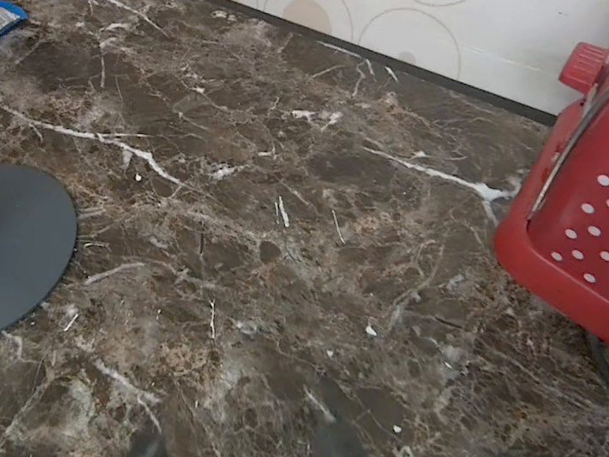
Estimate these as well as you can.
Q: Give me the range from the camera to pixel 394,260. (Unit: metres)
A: About 0.43 metres.
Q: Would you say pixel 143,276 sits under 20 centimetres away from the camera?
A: No.
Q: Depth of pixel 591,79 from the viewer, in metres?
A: About 0.37 metres.
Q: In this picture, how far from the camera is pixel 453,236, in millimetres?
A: About 446 millimetres.
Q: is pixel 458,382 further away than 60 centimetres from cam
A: No.
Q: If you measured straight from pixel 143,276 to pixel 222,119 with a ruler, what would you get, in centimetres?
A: About 15 centimetres.
